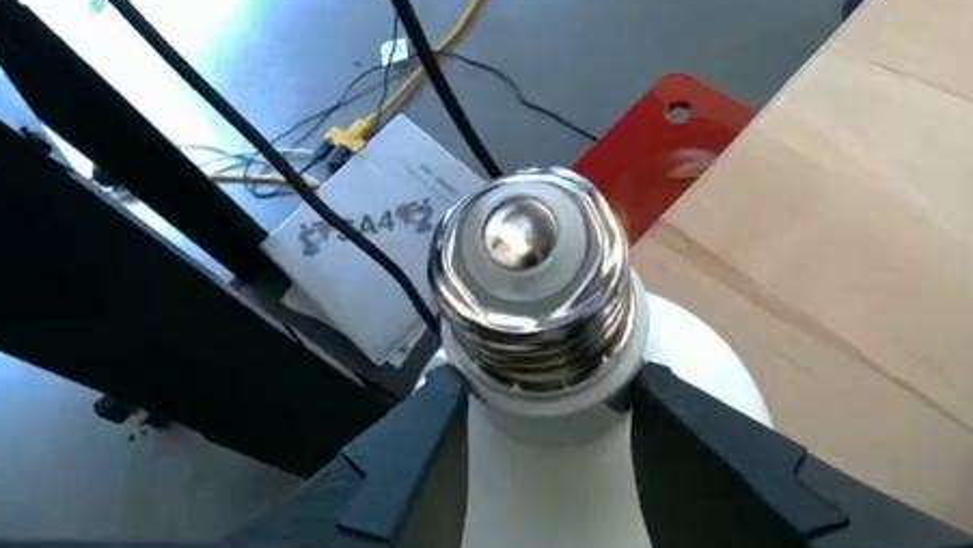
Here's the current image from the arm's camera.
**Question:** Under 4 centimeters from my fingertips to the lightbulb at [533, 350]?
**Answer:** yes

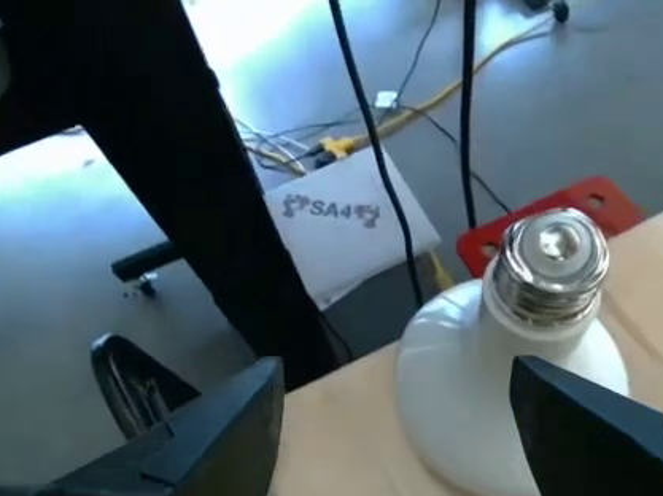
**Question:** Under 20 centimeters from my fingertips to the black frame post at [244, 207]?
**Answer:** no

